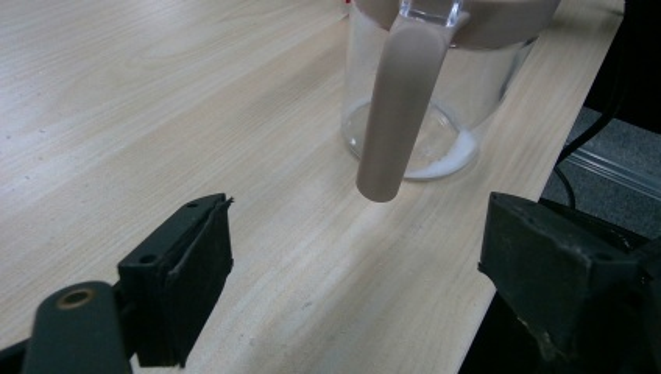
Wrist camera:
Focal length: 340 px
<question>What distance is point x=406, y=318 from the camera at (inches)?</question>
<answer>5.4</answer>
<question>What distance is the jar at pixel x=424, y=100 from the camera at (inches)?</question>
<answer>4.2</answer>
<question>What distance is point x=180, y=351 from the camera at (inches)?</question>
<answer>2.7</answer>
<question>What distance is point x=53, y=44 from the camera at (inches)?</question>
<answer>9.5</answer>
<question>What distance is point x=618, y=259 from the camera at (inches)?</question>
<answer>2.4</answer>
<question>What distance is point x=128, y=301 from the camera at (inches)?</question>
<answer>2.5</answer>
